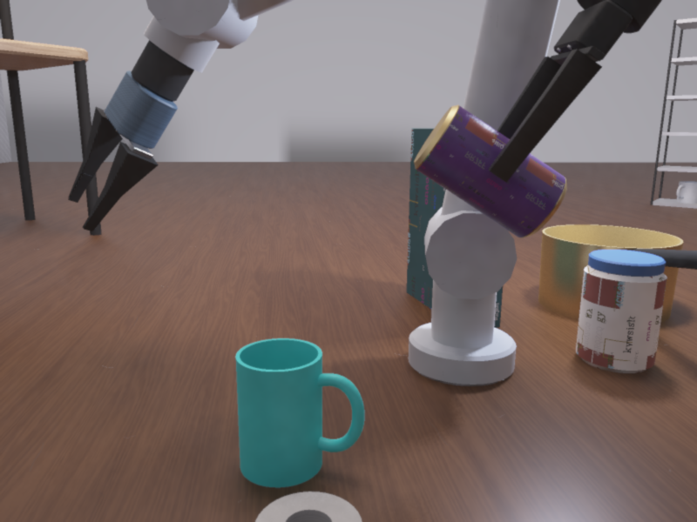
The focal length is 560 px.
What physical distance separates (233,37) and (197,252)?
70.1 cm

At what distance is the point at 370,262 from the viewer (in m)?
1.193

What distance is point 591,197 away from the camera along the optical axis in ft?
7.811

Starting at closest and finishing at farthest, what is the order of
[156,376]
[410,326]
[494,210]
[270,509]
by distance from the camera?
[270,509] → [494,210] → [156,376] → [410,326]

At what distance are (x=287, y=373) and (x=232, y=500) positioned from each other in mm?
105

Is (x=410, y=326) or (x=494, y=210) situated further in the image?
(x=410, y=326)

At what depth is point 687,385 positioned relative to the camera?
62.3cm

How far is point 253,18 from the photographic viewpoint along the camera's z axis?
2.164 ft

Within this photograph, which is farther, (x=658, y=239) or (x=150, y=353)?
(x=658, y=239)

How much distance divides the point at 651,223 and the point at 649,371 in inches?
49.04

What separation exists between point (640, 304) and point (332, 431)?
0.374 meters

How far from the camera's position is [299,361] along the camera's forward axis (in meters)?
0.484

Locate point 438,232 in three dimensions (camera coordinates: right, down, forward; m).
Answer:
(0.094, -0.030, 0.591)

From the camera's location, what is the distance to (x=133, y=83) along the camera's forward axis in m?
0.631

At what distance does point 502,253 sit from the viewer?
58.8 cm

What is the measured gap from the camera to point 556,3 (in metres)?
0.558

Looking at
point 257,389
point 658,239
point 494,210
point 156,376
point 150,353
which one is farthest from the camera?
point 658,239

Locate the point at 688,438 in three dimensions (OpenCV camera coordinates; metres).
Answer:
(0.311, 0.162, 0.517)

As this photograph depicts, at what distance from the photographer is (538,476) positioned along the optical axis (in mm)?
458

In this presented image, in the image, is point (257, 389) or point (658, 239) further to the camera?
point (658, 239)

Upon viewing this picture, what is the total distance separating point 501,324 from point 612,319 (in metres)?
0.191

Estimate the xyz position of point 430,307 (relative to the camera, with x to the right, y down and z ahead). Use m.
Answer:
(0.129, 0.073, 0.882)

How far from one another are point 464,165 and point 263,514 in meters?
0.310
